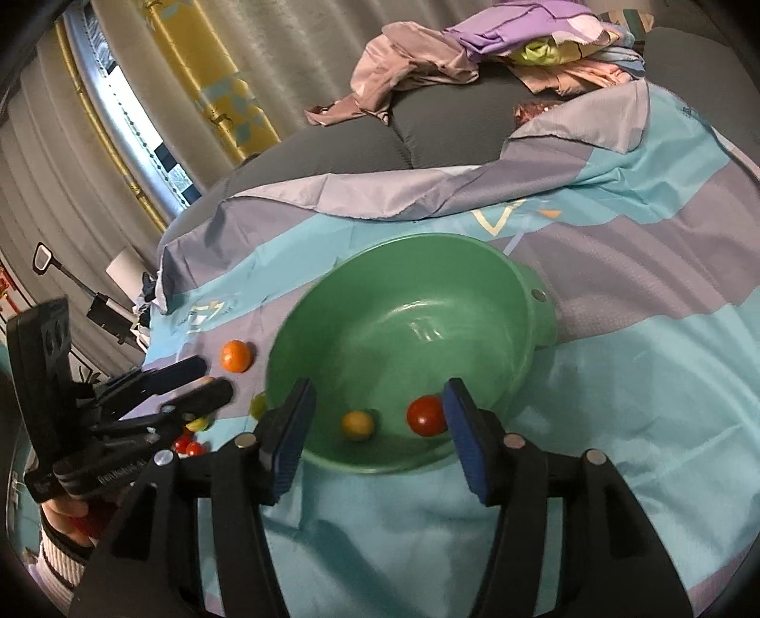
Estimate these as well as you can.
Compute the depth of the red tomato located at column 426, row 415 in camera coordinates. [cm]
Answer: 19 centimetres.
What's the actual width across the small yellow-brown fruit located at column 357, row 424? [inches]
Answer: 1 inch.
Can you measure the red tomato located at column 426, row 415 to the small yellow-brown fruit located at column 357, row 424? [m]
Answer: 0.06 metres.
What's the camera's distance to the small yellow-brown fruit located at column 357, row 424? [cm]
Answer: 22 centimetres.
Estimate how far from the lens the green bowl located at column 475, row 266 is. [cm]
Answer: 23 centimetres.
